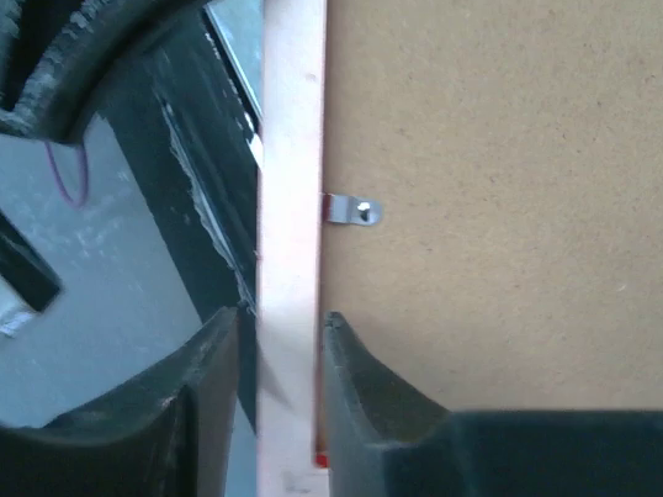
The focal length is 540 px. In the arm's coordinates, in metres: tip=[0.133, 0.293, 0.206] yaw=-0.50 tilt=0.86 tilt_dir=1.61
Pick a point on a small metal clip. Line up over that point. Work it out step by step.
Small metal clip: at (346, 209)
Going straight down, the gripper lands at: (279, 320)
Gap right in the image ≈ 0.009 m
Gap up in the image ≈ 0.030 m
Image right, in the arm's axes = (cos(yaw), sin(yaw)) = (cos(-0.50), sin(-0.50)) = (0.878, -0.479)
Image up, in the arm's axes = (-sin(yaw), cos(yaw)) = (0.479, 0.878)
Move = gap right · image right + gap up · image up = 0.009 · (0.878, -0.479) + 0.030 · (0.479, 0.878) = (0.022, 0.022) m
Goal = tip + move = (0.133, 0.293) + (0.022, 0.022) = (0.155, 0.315) m
Distance to move = √(0.022² + 0.022²) = 0.031 m
Lined up already (within 0.02 m)? 0.031 ≥ 0.02, so no
